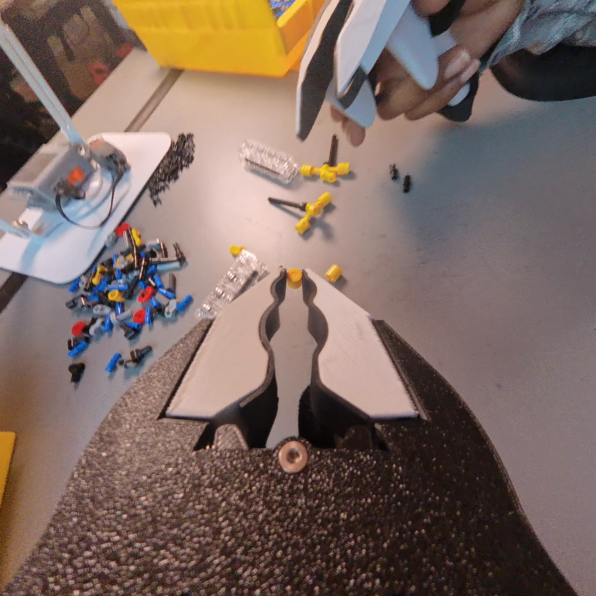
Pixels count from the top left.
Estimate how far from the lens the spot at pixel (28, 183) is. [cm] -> Approx. 26.8 cm.
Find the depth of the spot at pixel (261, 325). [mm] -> Approx. 93 mm.
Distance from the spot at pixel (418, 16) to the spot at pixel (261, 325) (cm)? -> Approx. 17.7 cm.
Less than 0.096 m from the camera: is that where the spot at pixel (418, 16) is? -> No.
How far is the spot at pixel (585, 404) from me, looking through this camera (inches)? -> Approx. 5.3 in.
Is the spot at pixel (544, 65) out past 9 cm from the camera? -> Yes.
